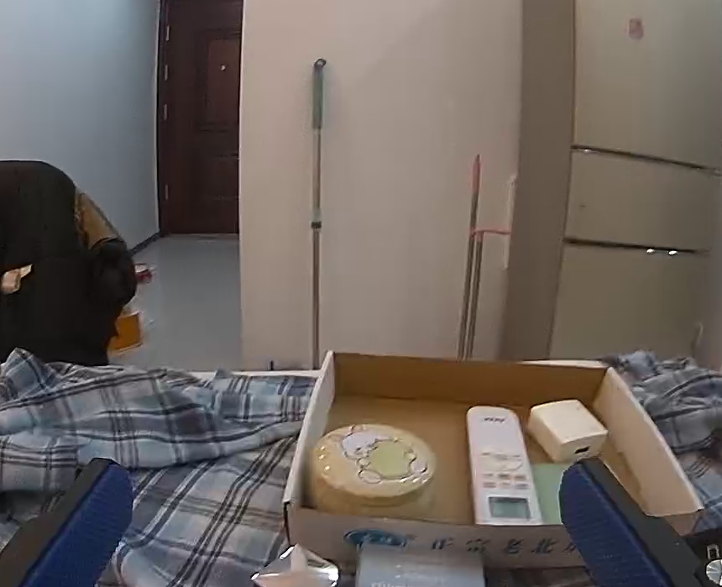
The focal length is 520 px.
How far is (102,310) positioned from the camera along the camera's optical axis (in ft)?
4.459

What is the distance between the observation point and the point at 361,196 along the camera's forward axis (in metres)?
1.699

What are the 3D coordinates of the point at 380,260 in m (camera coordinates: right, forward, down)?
(0.067, 1.760, -0.112)

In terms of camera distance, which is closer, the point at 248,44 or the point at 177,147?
the point at 248,44

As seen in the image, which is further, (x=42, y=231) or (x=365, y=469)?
(x=42, y=231)

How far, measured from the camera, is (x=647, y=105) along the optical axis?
116.2 cm

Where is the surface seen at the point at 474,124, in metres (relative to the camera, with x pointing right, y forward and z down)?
(0.382, 1.642, -0.567)

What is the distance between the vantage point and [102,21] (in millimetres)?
2782

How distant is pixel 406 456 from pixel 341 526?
0.055 m

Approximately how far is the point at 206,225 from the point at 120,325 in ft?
7.545

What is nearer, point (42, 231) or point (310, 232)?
point (42, 231)

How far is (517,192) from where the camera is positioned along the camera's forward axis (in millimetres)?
1679

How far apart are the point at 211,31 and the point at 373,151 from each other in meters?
3.024

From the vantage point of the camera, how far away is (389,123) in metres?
1.637

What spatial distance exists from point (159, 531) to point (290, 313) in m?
1.552

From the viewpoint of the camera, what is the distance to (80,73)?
2.606m

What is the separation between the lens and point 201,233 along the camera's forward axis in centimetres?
429.7

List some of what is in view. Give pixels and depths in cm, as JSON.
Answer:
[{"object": "dark jacket", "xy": [21, 266], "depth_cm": 119.7}, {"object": "tray", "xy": [641, 442], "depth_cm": 32.1}, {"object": "pale box", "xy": [416, 580], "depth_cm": 21.9}, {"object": "fridge", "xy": [625, 123], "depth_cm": 118.1}, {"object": "mop", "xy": [316, 198], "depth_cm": 167.7}]
